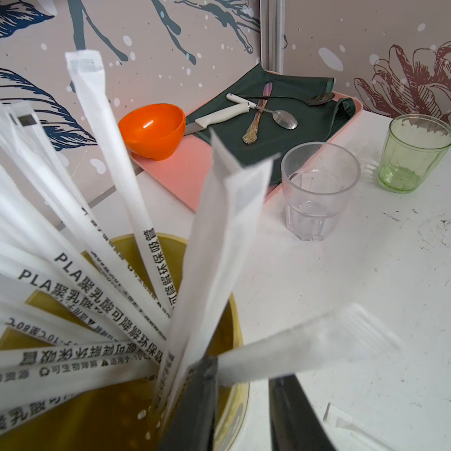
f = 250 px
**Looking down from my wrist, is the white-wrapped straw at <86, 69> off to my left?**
yep

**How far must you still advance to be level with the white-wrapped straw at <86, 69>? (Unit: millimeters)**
65 mm

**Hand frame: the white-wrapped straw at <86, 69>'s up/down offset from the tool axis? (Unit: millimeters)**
up: 93 mm

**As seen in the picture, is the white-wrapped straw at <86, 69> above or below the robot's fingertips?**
above

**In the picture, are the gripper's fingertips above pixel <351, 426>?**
yep

